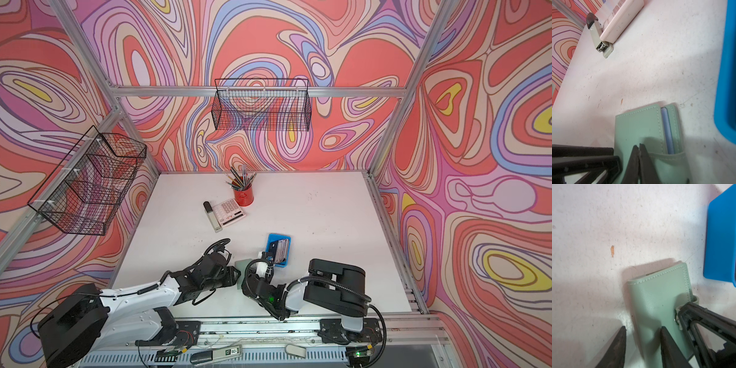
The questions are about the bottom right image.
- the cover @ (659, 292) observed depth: 3.9in
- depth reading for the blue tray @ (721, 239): 5.4in
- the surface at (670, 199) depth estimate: 4.9in
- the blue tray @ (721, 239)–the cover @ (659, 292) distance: 4.4in
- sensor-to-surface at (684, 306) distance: 4.1in
